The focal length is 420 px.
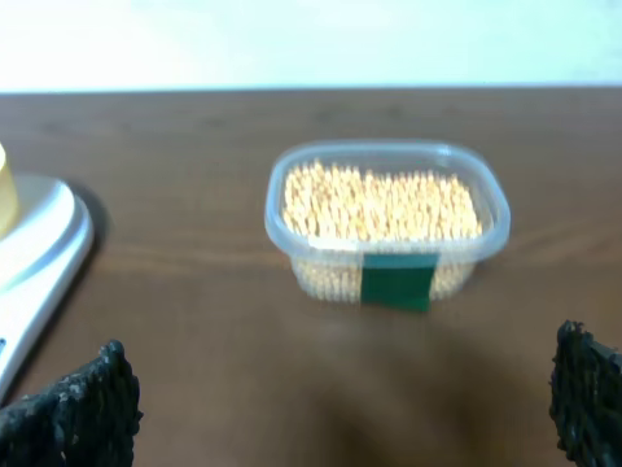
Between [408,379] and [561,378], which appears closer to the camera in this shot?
[561,378]

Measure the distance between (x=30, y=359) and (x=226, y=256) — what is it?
5.68 inches

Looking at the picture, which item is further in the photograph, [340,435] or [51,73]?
[51,73]

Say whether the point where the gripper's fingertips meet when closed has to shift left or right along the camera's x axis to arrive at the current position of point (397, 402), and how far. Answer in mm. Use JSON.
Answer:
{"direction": "right", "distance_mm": 46}

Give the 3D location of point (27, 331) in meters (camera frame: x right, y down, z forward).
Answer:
(-0.178, 0.062, 0.274)

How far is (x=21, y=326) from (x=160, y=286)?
3.43 inches

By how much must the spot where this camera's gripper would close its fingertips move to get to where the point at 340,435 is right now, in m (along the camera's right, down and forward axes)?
(0.011, 0.078, 0.139)

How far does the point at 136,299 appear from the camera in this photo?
0.315 meters

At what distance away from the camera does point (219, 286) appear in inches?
12.62

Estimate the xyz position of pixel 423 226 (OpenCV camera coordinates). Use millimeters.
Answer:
(76, -5, 280)

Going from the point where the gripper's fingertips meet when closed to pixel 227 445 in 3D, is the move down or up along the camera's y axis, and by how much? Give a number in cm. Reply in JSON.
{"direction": "down", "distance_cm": 8.2}

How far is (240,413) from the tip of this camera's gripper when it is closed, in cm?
17.3

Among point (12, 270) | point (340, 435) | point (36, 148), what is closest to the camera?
point (340, 435)

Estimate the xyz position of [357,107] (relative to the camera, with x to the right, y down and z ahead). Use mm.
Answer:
(60, -163, 538)

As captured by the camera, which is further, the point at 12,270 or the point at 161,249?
the point at 161,249

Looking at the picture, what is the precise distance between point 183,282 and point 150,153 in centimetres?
20.4

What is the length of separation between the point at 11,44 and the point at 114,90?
5.04 inches

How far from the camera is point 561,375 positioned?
84 mm

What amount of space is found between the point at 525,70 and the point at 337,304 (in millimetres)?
479

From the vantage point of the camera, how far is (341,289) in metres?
0.286

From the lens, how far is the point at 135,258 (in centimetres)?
34.6

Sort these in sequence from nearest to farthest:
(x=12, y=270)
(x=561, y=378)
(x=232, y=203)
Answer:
1. (x=561, y=378)
2. (x=12, y=270)
3. (x=232, y=203)

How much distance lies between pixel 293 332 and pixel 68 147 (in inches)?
14.47

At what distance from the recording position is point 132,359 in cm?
27.7

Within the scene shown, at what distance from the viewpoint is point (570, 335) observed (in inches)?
3.38

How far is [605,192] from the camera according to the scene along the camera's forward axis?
1.266 feet

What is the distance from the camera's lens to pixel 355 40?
550 millimetres
